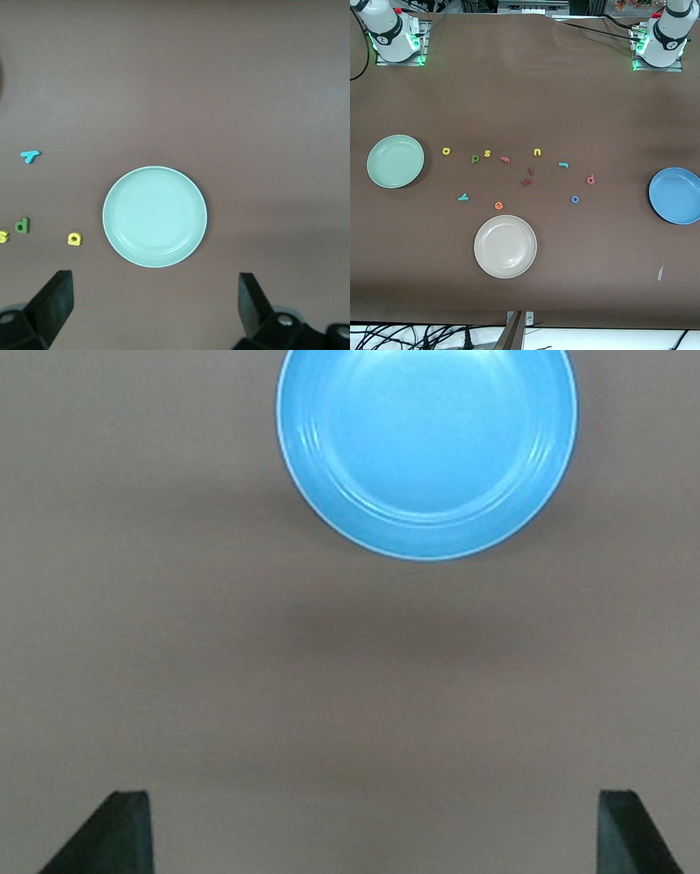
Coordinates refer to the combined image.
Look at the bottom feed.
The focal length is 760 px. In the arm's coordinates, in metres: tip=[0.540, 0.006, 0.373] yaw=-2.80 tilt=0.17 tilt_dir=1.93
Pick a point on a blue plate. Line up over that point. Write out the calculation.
Blue plate: at (427, 407)
Spot straight below the gripper: (407, 471)
Offset right in the image ~ 0.015 m
Offset up in the image ~ 0.043 m
Image right, in the arm's axes = (cos(yaw), sin(yaw)) = (cos(-2.80), sin(-2.80)) = (-0.942, -0.335)
Image up, in the arm's axes = (-sin(yaw), cos(yaw)) = (0.335, -0.942)
Move = offset right * image right + offset up * image up = 0.015 * (-0.942, -0.335) + 0.043 * (0.335, -0.942) = (0.000, -0.046) m
Target = tip + move = (0.540, 0.006) + (0.000, -0.046) = (0.540, -0.040) m
Distance to move = sqrt(0.000**2 + (-0.046)**2) = 0.046 m
Lined up before the move (within 0.02 m)? 0.046 >= 0.02, so no
